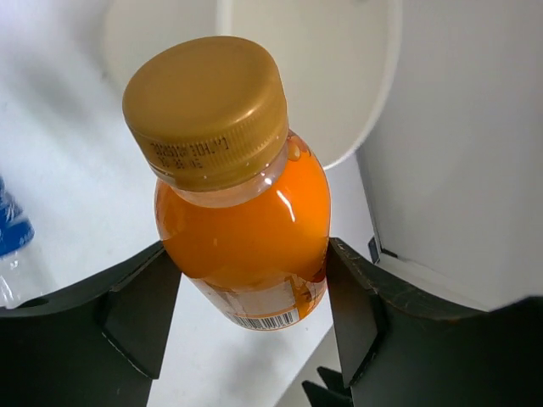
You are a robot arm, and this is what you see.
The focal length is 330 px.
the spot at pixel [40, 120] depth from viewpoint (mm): 340
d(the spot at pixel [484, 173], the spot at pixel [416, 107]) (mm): 174
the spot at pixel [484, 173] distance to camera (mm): 605
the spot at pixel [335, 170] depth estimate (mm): 722
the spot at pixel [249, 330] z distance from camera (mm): 667
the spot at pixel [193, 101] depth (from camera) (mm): 75
